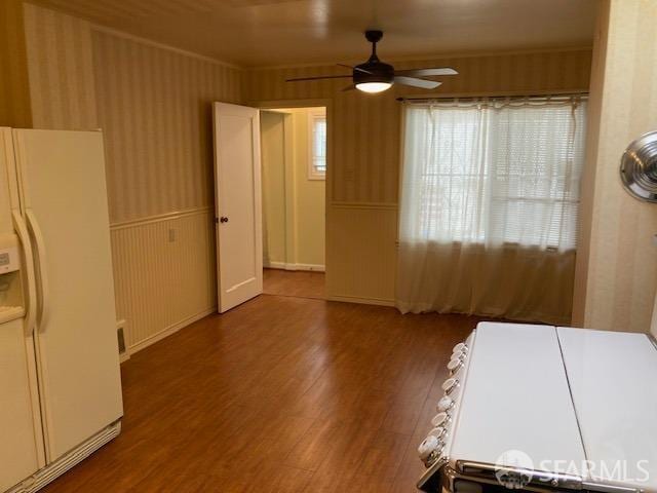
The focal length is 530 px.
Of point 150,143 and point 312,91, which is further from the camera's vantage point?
point 312,91

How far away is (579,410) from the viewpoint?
1418 mm

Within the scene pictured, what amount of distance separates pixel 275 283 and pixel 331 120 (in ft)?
7.12

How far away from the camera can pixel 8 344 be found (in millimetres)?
2303

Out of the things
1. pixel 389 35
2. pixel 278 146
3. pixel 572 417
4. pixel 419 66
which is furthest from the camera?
pixel 278 146

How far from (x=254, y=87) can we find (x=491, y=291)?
3246mm

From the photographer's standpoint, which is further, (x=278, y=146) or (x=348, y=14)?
(x=278, y=146)

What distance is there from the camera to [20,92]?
2.88 meters

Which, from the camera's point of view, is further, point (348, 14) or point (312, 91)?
point (312, 91)

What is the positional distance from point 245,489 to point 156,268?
244 cm

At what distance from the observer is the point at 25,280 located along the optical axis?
2.34m

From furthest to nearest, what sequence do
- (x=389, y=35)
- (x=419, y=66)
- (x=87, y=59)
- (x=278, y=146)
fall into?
1. (x=278, y=146)
2. (x=419, y=66)
3. (x=389, y=35)
4. (x=87, y=59)

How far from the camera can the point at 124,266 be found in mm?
4121

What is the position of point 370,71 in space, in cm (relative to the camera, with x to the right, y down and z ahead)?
(28, -117, 353)

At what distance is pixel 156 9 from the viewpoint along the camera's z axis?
2.88 m

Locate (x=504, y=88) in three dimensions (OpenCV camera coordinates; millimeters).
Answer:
(1598, -1430, 4797)

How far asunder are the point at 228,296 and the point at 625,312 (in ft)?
12.4

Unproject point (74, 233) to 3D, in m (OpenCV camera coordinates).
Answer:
(-1.24, -0.06, 2.58)

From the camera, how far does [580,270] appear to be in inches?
112

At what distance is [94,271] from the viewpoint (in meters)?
2.72

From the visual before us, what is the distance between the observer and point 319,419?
10.4 ft

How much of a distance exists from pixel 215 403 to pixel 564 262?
329 cm

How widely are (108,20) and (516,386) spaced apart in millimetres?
3043
